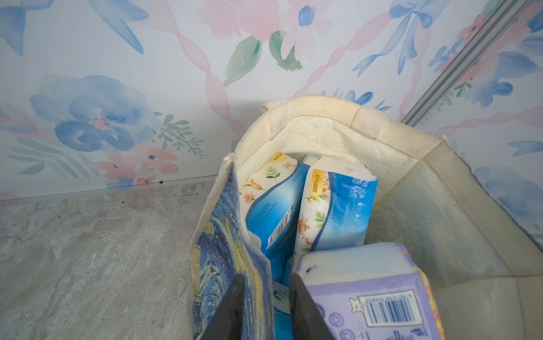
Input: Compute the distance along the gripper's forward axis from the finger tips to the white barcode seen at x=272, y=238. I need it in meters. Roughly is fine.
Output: About 0.08m, forward only.
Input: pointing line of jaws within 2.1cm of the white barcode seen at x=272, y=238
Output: no
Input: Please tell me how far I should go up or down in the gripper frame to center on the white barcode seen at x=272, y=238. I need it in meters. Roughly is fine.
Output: The gripper should go 0.05m down.
